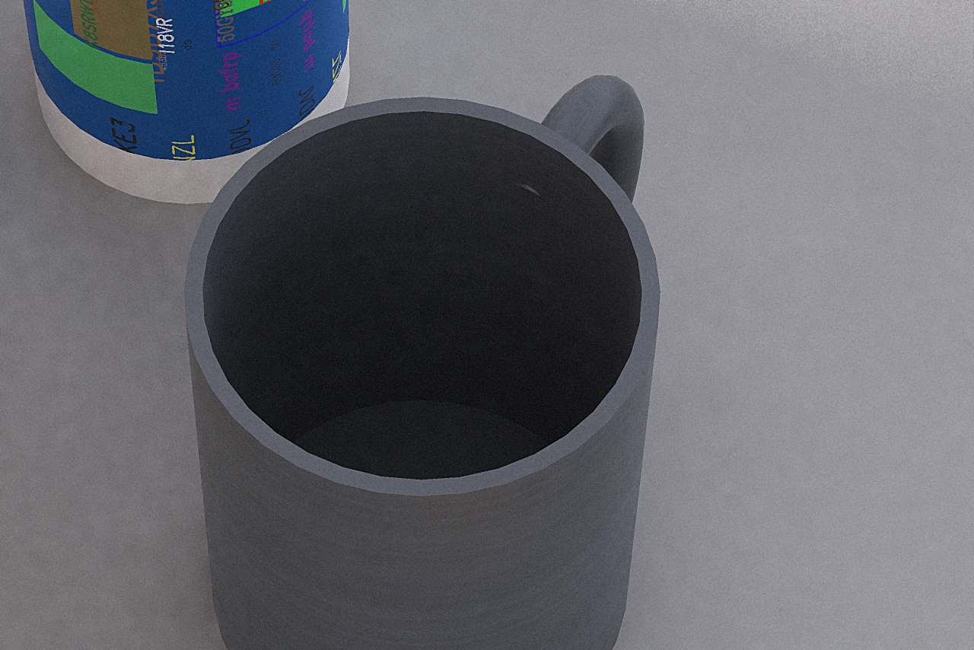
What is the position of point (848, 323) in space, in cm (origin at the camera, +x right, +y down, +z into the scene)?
(7.1, 0.0, 68.3)

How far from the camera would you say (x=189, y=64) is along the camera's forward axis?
2.154ft

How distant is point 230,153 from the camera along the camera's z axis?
26.89 inches

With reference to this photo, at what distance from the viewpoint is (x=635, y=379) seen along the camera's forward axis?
1.839 ft

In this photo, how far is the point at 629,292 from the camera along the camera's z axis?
0.585m

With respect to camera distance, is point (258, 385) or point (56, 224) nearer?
point (258, 385)

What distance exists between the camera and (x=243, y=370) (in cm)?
62.1

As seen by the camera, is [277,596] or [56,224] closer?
[277,596]

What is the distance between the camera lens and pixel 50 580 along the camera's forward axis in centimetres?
64.9

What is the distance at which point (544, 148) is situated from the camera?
0.586 m

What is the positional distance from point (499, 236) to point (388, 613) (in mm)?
74

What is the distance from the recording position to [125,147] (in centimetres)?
68.2

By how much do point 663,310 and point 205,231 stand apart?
137 millimetres

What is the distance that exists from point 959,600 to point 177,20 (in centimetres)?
18.1

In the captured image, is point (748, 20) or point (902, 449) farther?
point (748, 20)

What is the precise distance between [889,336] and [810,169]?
0.042m

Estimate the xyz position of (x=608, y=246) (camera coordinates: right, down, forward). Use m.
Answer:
(0.020, -0.013, 0.590)
